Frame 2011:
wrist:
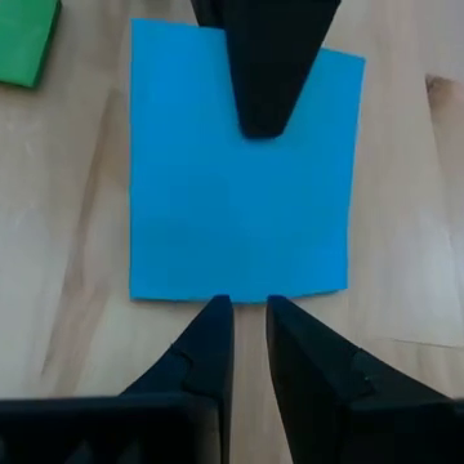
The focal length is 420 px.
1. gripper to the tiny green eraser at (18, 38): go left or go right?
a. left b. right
a
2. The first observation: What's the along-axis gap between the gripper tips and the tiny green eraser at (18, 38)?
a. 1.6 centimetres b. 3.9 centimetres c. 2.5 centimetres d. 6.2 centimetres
d
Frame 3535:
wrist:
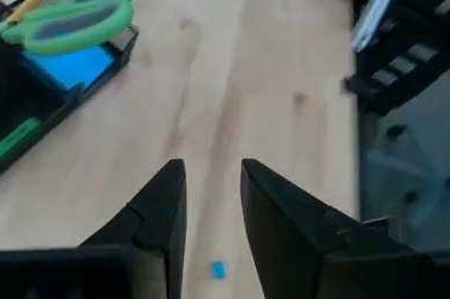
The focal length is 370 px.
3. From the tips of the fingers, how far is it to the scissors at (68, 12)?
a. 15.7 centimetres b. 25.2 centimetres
a
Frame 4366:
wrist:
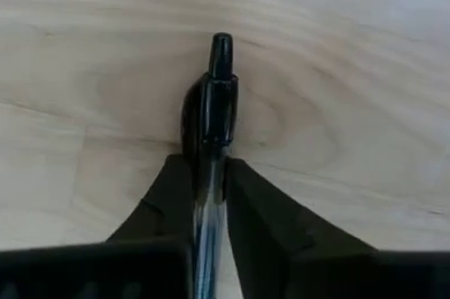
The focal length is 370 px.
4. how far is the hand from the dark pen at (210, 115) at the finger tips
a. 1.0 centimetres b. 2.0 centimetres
b
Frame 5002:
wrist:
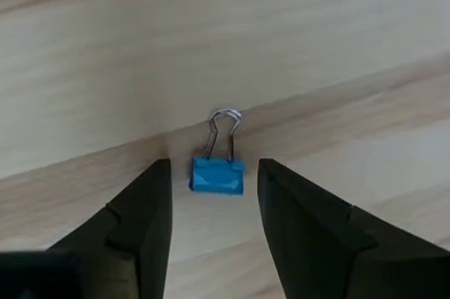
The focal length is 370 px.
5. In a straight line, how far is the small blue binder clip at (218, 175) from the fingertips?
0.3 centimetres
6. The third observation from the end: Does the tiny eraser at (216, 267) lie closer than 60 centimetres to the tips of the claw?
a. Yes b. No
a
